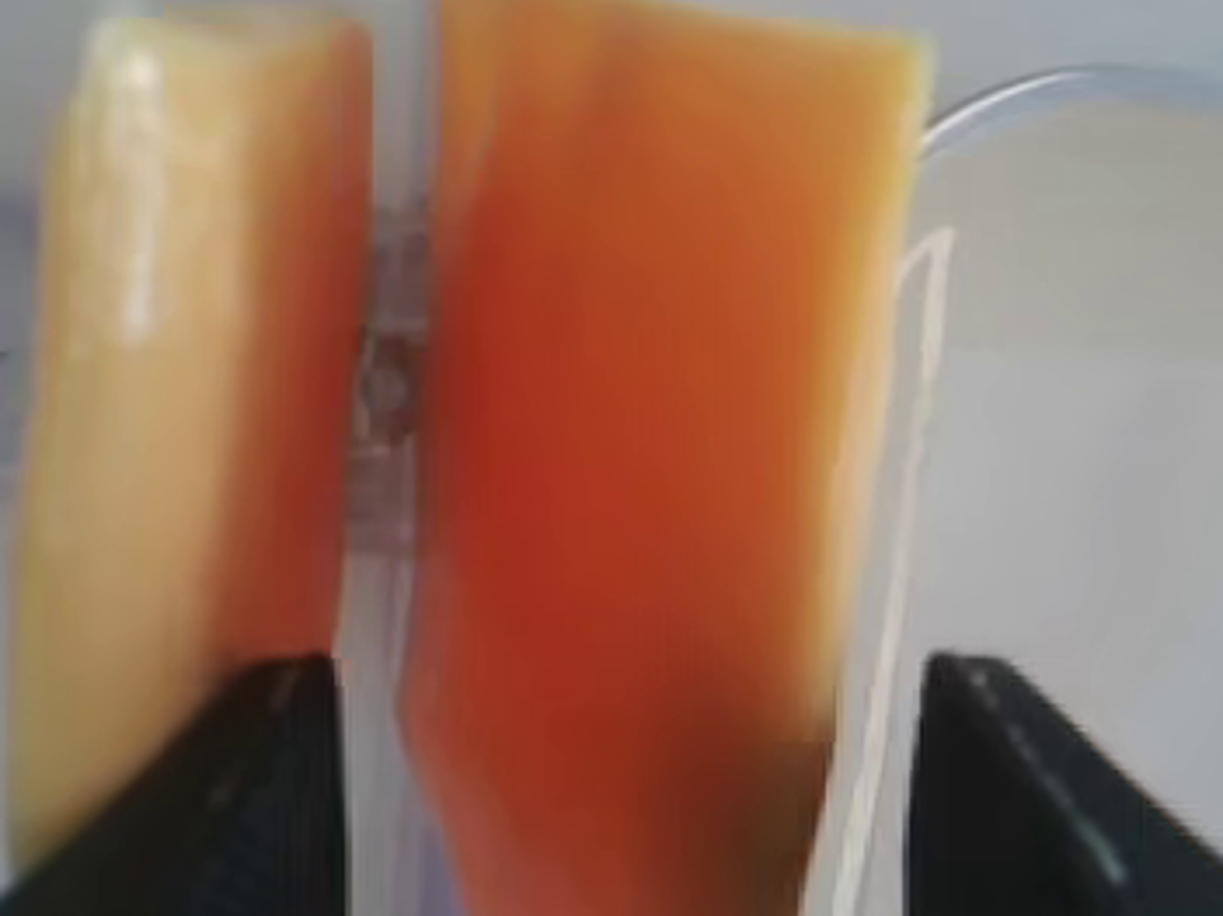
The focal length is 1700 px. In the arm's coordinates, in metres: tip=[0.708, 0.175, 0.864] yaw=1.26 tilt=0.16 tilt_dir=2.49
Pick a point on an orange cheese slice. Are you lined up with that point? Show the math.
Orange cheese slice: at (646, 586)
Where the gripper would land: (628, 728)
Offset right in the image ≈ 0.001 m
Offset up in the image ≈ 0.010 m
Image right, in the arm's axes = (cos(yaw), sin(yaw)) = (cos(1.26), sin(1.26)) = (0.306, 0.952)
Image up, in the arm's axes = (-sin(yaw), cos(yaw)) = (-0.952, 0.306)
Move = offset right × image right + offset up × image up = 0.001 × (0.306, 0.952) + 0.010 × (-0.952, 0.306) = (-0.009, 0.004) m
Goal = tip + move = (0.708, 0.175) + (-0.009, 0.004) = (0.699, 0.179) m
Distance to move = √((-0.009)² + 0.004²) = 0.010 m
Lined up (within 0.02 m)? 0.010 < 0.02, so yes
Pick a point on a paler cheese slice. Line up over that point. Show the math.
Paler cheese slice: at (172, 447)
Where the gripper would land: (628, 728)
Offset right in the image ≈ -0.027 m
Offset up in the image ≈ 0.027 m
Image right, in the arm's axes = (cos(yaw), sin(yaw)) = (cos(1.26), sin(1.26)) = (0.306, 0.952)
Image up, in the arm's axes = (-sin(yaw), cos(yaw)) = (-0.952, 0.306)
Move = offset right × image right + offset up × image up = -0.027 × (0.306, 0.952) + 0.027 × (-0.952, 0.306) = (-0.034, -0.017) m
Goal = tip + move = (0.708, 0.175) + (-0.034, -0.017) = (0.674, 0.158) m
Distance to move = √((-0.034)² + (-0.017)²) = 0.038 m
Lined up before the move (within 0.02 m)? 0.038 ≥ 0.02, so no
